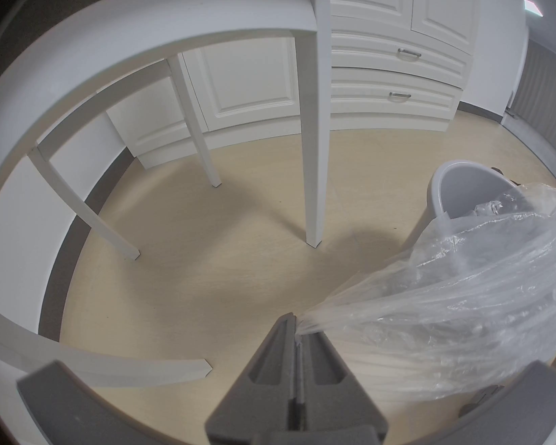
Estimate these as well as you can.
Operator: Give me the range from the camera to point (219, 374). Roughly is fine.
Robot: 9 inches.
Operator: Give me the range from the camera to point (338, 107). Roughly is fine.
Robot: 24 inches.
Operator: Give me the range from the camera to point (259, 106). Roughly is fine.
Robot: 23 inches.
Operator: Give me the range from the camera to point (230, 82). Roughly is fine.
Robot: 20 inches.
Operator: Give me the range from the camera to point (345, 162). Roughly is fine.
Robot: 21 inches.
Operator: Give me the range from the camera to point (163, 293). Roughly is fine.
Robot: 14 inches.
